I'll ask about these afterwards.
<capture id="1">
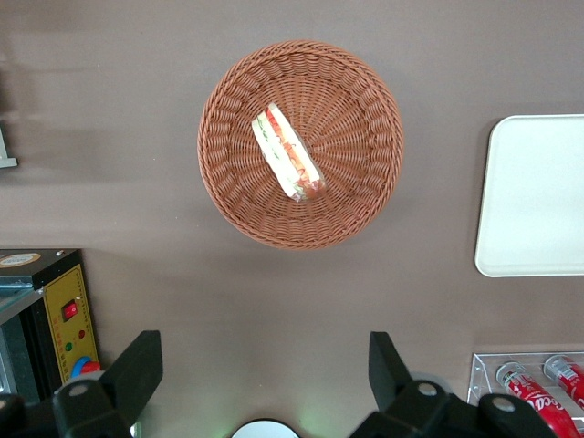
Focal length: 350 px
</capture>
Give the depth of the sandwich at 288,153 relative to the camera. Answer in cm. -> ~46.3 centimeters.
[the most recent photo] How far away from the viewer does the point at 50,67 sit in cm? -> ~52.6 centimeters.
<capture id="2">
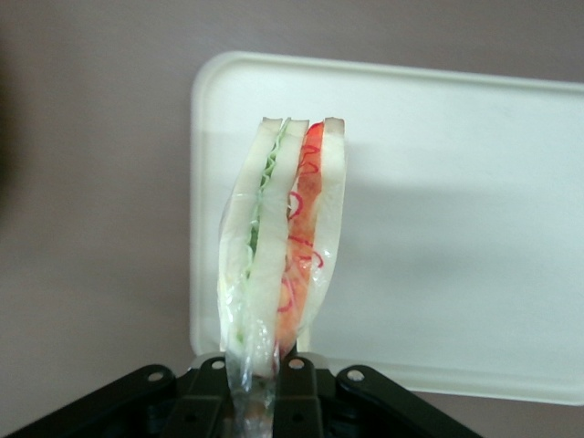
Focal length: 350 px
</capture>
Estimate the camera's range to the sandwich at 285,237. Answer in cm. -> ~12.7 centimeters.
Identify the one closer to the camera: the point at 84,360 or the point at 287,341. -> The point at 287,341.
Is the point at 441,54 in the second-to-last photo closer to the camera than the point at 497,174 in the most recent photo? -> No.
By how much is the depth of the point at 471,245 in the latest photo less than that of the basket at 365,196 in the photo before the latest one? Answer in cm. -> 25.4 centimeters.
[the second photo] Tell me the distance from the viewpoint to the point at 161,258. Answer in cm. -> ~30.2 centimeters.
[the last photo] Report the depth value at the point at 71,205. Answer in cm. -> ~29.0 centimeters.
